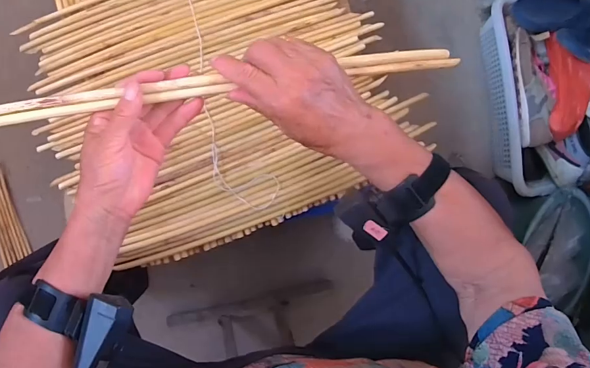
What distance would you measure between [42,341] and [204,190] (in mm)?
321

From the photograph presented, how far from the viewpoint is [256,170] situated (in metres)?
0.56

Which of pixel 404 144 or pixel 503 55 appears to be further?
pixel 503 55

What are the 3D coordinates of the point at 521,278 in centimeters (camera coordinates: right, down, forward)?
(20.0, 8.8, 30.5)

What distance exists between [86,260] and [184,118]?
0.15m

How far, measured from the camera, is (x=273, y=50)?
0.32 meters

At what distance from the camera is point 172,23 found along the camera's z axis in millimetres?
528

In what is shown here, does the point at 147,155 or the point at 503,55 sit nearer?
the point at 147,155

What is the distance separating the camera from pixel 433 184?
0.34 metres

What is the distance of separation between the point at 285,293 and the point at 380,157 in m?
0.49

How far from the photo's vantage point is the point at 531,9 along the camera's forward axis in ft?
2.49

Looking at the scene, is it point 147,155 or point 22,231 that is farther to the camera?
point 22,231

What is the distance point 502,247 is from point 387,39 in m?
0.63

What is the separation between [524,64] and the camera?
2.308ft

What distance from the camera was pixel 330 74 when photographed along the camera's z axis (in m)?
0.32

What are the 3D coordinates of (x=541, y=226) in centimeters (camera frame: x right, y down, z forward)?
(47.5, 10.0, 66.6)

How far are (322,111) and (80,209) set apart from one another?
0.692 ft

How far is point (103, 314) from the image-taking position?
272 mm

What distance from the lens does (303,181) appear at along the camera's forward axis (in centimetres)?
58.5

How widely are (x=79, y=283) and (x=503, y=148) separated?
0.82 m

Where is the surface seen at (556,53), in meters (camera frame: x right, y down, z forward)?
(0.568, -0.227, 0.688)
